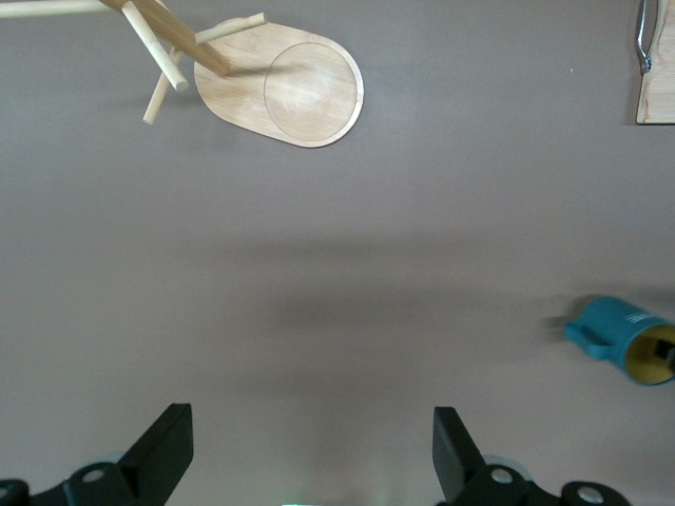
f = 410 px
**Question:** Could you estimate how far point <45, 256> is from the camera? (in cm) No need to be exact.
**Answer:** 58

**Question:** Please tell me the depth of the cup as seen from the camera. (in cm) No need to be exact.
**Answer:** 47

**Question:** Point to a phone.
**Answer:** not in this picture

